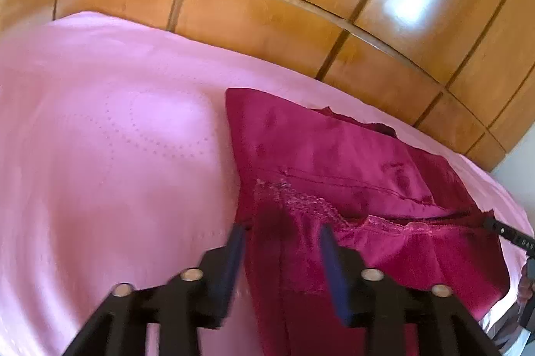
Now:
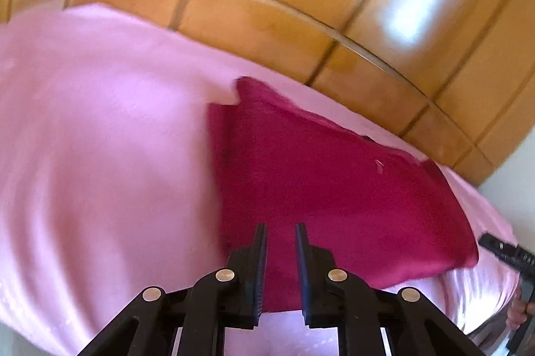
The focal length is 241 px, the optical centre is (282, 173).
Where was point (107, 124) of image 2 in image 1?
[108, 153]
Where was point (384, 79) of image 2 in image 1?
[396, 68]
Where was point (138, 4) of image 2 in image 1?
[131, 8]
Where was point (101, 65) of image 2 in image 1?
[94, 79]
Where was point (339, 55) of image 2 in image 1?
[349, 45]
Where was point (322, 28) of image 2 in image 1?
[330, 18]
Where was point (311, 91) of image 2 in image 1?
[323, 87]
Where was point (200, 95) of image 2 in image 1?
[209, 104]
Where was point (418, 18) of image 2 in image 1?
[427, 3]
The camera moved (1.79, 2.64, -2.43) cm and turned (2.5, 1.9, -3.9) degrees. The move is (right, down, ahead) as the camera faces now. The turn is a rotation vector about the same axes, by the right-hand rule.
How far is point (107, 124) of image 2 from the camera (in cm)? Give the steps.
Match in image 1: (108, 153)
Lens distortion: too large to triangulate
Depth ≈ 18.1 cm
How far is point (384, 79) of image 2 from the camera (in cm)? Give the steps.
Match in image 1: (396, 68)
Lens distortion: too large to triangulate
Depth ≈ 57.6 cm
